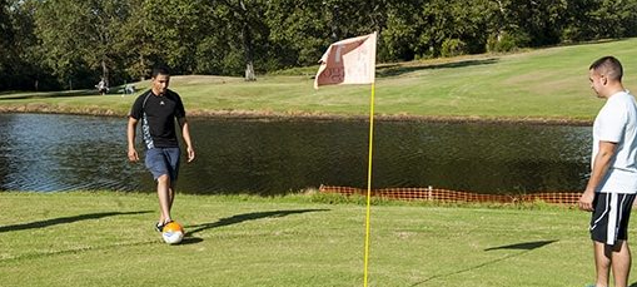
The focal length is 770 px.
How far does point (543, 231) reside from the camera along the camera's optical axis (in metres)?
11.9

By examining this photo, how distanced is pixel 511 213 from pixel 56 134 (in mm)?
32118

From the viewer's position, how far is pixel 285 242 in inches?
411

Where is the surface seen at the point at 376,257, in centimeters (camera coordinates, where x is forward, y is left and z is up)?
(936, -70, -138)

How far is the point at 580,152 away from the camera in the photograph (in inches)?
1230

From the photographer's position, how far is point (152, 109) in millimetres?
11105

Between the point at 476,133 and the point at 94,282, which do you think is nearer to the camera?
the point at 94,282

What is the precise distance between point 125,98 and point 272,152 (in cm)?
3364

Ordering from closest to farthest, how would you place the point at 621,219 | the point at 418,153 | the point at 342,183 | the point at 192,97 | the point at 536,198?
the point at 621,219, the point at 536,198, the point at 342,183, the point at 418,153, the point at 192,97

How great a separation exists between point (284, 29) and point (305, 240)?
5399 centimetres

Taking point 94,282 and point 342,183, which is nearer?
point 94,282

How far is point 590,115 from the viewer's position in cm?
4312

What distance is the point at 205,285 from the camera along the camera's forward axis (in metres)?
7.76

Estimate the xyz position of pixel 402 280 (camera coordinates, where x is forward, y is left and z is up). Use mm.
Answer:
(8118, -879, -1433)

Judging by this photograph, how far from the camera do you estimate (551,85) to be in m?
53.4

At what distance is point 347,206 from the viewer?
53.8 ft

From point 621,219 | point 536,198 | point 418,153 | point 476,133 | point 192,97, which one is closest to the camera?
point 621,219

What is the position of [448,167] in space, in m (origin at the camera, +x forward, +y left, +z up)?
(28.54, -4.79, -0.88)

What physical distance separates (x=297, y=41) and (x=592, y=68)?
60309 millimetres

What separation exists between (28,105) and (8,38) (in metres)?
15.6

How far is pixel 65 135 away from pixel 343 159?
57.6 feet

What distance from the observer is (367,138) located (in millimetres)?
36885
